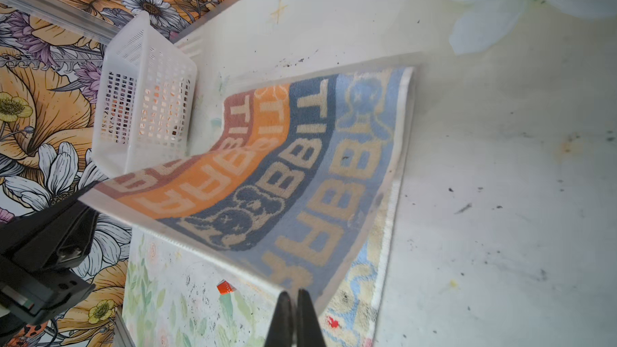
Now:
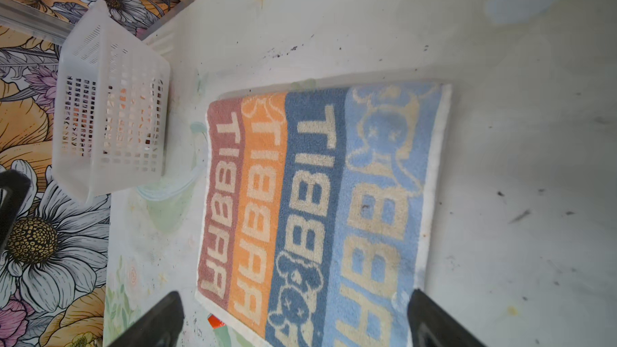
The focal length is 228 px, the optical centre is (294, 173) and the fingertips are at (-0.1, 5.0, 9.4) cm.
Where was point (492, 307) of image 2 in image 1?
[438, 280]
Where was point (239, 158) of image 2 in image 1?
[247, 134]
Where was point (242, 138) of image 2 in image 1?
[251, 117]
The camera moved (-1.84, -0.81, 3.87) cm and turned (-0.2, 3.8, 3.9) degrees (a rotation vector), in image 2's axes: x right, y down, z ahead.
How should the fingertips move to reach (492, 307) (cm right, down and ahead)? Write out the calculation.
Match in image 1: (438, 280)
Lens distortion: small
Corrected for the turn = (438, 280) rotated by (0.2, -3.8, -3.9) degrees = (424, 266)
Disparity in x = 424 - 492 = -68 px
Pixels from centre = 424 - 294 = 130 px
Depth = (focal length * move right - pixels from centre * move ahead) / disparity = (228 * (-1.84) - 130 * 3.87) / (-68) = (-419.52 - 503.1) / (-68) = -922.62 / (-68) = 13.6 cm
Right of the camera ~ 11.8 cm
Down from the camera ~ 7.4 cm
From the fingertips = (right, down, depth) - fingertips = (11.8, 7.4, 13.6) - (-0.1, 5.0, 9.4) = (11.9, 2.4, 4.2) cm
Between the fingers? no
